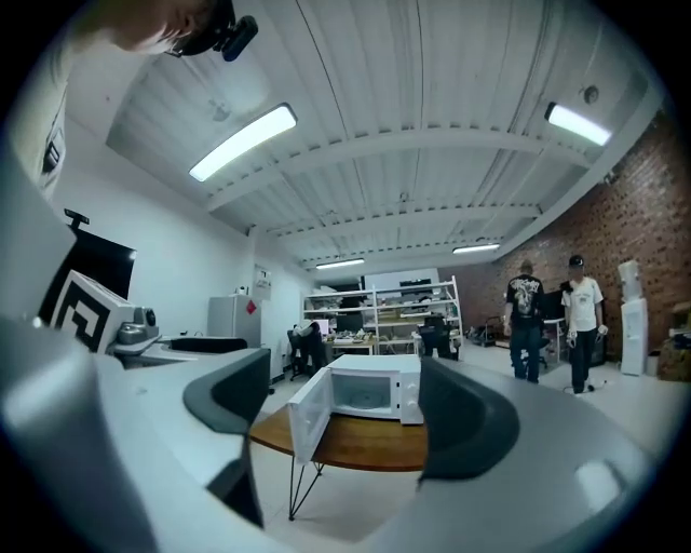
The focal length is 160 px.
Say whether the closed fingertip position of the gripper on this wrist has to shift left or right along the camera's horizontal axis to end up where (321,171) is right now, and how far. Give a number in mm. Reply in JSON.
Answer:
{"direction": "left", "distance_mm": 307}

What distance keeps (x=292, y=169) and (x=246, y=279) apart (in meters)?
1.996

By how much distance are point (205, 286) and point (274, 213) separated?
5.430ft

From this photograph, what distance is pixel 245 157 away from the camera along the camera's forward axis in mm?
1536

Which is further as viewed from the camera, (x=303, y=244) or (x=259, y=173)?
(x=303, y=244)

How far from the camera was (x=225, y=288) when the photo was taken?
232.6 cm

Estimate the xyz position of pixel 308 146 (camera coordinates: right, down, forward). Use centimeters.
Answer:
(-41.6, -148.9, 155.3)

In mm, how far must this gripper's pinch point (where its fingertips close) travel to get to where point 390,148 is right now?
2017

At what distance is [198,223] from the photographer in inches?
75.18

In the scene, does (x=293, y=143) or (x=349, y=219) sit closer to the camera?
(x=293, y=143)

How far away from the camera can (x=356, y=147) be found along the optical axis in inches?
58.98

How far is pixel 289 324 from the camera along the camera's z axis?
11.711 feet

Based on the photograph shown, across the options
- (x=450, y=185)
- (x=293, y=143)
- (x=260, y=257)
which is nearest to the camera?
(x=293, y=143)

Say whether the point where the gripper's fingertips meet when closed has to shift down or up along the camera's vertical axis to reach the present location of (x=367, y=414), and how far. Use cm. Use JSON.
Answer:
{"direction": "down", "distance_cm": 59.6}

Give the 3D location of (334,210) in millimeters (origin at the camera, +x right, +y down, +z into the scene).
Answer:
(-184, -1162, 2719)

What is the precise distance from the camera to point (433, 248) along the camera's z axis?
3.915 m

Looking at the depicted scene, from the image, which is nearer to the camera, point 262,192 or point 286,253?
point 262,192

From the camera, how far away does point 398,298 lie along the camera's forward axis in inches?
156.24

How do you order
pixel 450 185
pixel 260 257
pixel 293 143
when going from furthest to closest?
1. pixel 260 257
2. pixel 450 185
3. pixel 293 143

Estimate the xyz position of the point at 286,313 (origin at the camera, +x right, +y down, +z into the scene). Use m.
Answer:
(-1.300, 0.823, 3.506)

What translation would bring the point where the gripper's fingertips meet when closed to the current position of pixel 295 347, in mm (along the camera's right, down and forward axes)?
(-931, 1280, 2793)

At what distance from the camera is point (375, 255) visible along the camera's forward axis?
430.4 centimetres

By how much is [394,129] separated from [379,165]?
0.605 m

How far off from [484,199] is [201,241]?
4.715m

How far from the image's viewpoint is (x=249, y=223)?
2.831 metres

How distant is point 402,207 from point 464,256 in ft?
9.113

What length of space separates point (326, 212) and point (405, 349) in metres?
3.343
